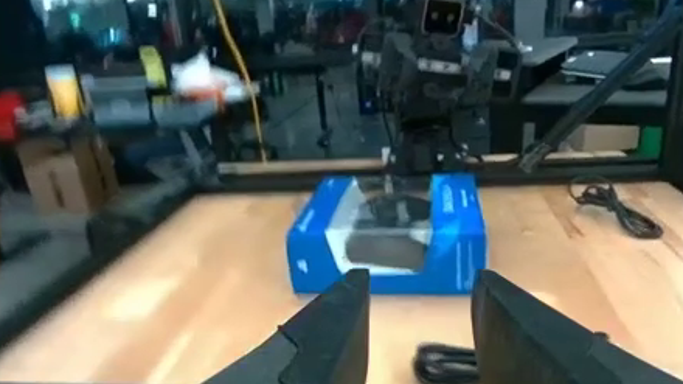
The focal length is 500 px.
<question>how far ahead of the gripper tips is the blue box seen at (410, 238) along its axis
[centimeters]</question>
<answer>32.4 cm</answer>
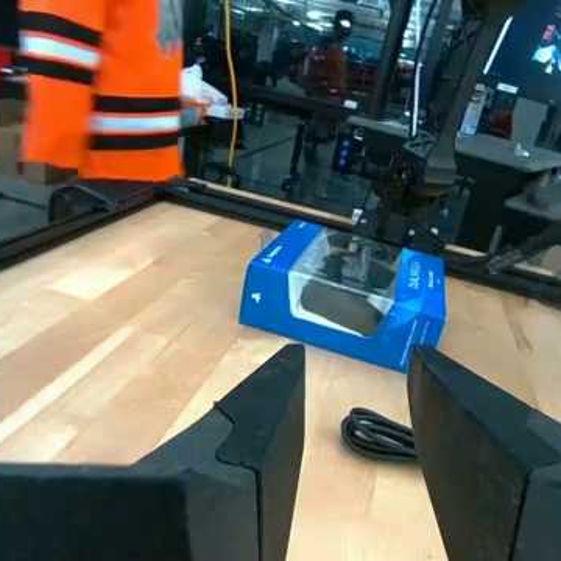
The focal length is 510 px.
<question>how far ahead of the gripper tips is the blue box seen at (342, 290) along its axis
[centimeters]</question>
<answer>33.3 cm</answer>
